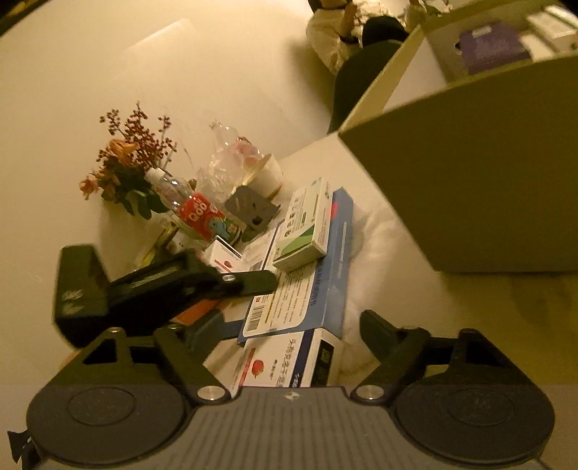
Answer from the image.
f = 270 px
The point at (452,202) closer than the point at (463,147)? Answer yes or no.
no
The point at (323,346) closer than the point at (470,159)? Answer yes or no.
no
The point at (278,321) closer than the point at (495,337)? Answer yes or no.
no
From the camera, how far is the point at (141,160)? Use a full sentence.
The point at (141,160) is at a depth of 52.0 centimetres.
Estimate the distance that separates the point at (495,337) and the point at (452,202). Use a full sentence.
The distance of the point at (495,337) from the point at (452,202) is about 7.7 centimetres.
What's the straight distance from the point at (323,346) over to the point at (470,159)? Use a full sentence.
The vector from the point at (323,346) to the point at (470,159) has a length of 14.0 centimetres.
